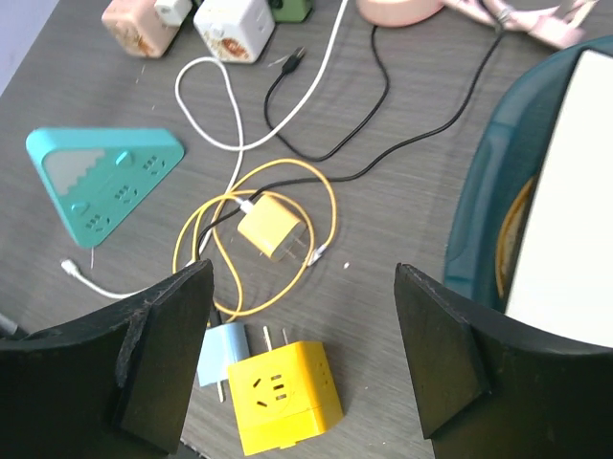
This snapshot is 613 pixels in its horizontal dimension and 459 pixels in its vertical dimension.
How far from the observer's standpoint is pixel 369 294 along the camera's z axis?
304mm

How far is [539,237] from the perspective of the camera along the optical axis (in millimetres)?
204

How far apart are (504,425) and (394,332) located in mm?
229

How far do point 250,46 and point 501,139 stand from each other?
27.4 cm

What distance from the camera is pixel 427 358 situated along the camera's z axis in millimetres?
108

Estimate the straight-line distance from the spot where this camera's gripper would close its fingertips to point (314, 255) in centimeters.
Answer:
17.2

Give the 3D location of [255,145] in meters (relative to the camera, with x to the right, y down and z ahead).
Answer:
(-0.051, -0.081, 0.366)

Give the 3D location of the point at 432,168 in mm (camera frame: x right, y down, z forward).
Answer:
(106, -51, 319)

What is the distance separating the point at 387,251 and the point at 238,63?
0.904ft

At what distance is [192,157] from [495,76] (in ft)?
1.00

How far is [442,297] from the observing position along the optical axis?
0.10 metres

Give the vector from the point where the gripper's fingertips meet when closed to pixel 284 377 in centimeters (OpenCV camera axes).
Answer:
(-1.2, 8.0, 9.8)

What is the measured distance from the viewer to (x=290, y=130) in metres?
0.37

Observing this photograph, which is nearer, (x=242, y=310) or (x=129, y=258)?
(x=242, y=310)

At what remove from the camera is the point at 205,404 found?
31.9cm

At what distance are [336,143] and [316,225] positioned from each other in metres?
0.08

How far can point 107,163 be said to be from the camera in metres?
0.34

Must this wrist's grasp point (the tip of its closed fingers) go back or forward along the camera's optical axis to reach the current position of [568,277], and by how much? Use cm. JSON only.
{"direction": "forward", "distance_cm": 4.7}

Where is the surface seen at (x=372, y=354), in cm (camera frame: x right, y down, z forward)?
(5.0, 9.7, 29.0)

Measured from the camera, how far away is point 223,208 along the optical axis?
14.55 inches

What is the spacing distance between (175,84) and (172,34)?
0.225 feet

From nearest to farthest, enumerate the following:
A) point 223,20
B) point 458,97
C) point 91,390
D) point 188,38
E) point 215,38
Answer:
point 91,390
point 458,97
point 223,20
point 215,38
point 188,38

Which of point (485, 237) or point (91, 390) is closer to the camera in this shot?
point (91, 390)

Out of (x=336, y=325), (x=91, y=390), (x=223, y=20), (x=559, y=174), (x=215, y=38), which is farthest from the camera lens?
(x=215, y=38)

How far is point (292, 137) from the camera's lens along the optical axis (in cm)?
37.1

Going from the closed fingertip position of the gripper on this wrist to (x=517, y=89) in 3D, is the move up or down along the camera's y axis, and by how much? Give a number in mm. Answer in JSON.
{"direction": "up", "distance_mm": 105}

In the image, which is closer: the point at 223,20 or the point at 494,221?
the point at 494,221
